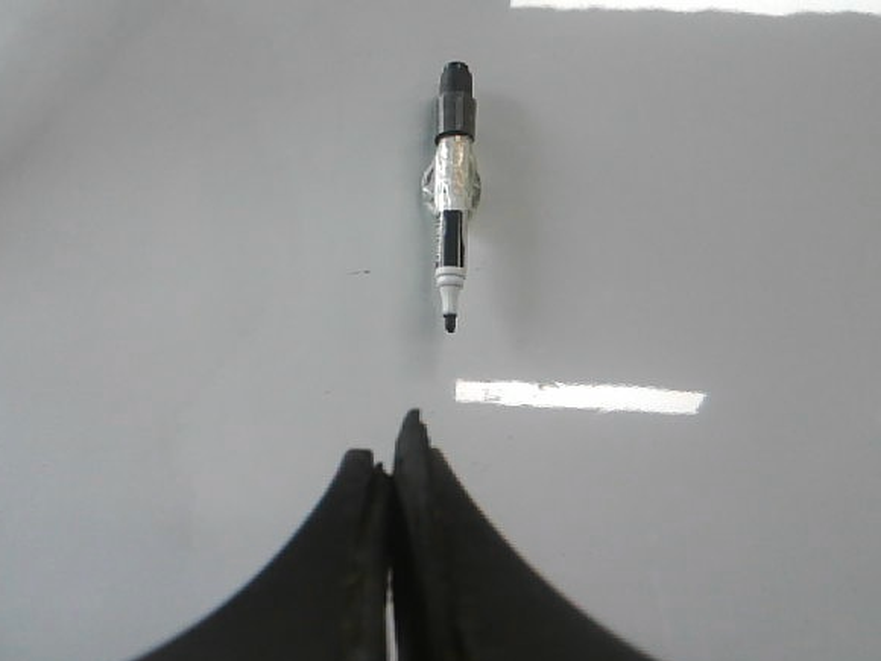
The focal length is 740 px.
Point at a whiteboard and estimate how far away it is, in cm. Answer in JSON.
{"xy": [135, 306], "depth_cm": 37.2}
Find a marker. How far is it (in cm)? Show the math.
Pixel: (451, 198)
Endpoints: (451, 63), (451, 332)
Size in pixels = 332 - 63 = 269 px
Actual size ≈ 13.5 cm
Depth = focal length * actual size / size in pixels = 740 * 13.5 / 269 = 37.1 cm
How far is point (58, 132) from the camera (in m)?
0.386
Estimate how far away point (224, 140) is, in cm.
38.6
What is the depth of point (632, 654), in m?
0.066
